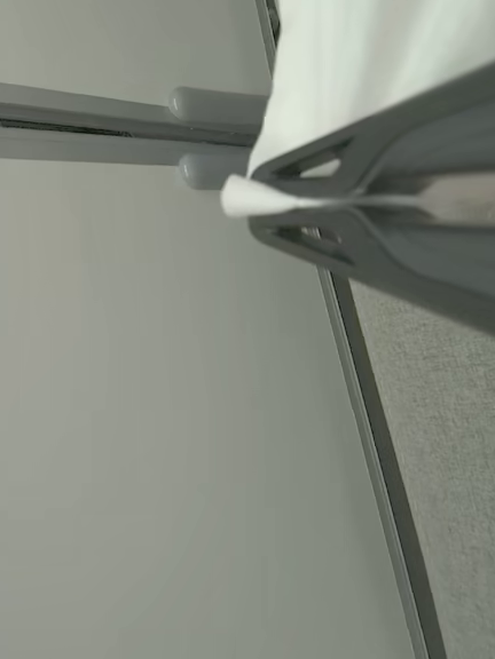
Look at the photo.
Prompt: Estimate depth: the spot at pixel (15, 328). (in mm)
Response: About 420 mm.

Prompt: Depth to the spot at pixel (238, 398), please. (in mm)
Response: About 540 mm.

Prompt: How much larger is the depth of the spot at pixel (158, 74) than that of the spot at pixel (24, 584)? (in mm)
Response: About 130 mm.

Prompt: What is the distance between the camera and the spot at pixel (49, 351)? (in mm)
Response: About 435 mm.

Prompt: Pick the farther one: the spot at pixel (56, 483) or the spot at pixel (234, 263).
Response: The spot at pixel (234, 263).

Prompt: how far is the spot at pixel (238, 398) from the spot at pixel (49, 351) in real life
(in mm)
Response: About 181 mm.

